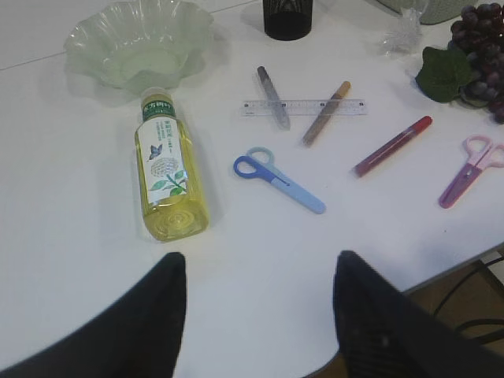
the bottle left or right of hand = left
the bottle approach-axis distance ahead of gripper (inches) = 10.3
